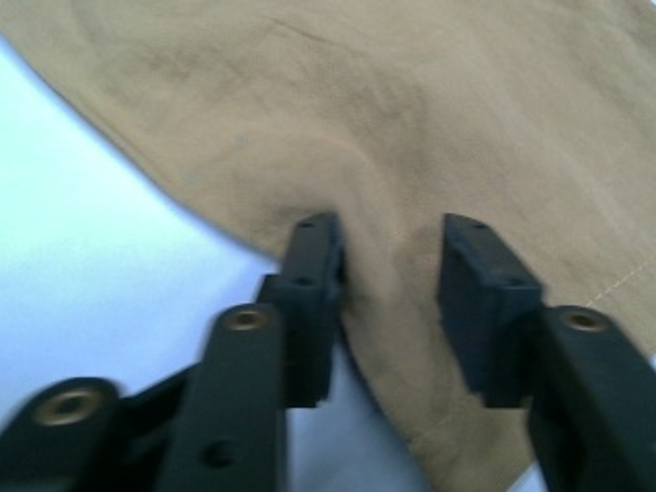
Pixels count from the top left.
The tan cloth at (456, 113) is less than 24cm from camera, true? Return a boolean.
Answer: true
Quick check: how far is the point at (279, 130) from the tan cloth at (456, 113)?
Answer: They're about 4.6cm apart.
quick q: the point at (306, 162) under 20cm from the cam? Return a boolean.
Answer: true
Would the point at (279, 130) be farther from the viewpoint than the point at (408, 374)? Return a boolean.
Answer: true
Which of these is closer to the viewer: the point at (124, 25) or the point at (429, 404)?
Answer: The closer one is the point at (429, 404).
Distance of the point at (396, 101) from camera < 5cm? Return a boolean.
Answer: false
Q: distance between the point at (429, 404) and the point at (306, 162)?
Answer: Roughly 6.1cm.
